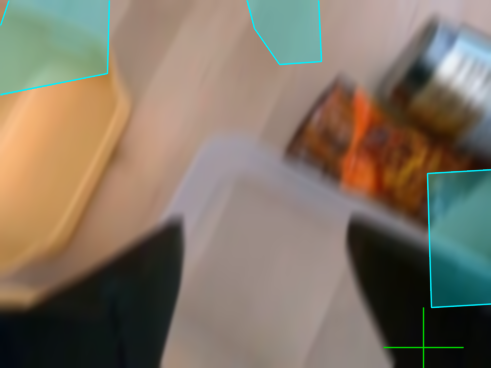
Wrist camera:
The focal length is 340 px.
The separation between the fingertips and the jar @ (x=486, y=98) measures 17.2 centimetres.
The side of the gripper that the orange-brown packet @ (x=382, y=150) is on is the right.
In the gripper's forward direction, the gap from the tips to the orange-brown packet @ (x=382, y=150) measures 12.1 centimetres.
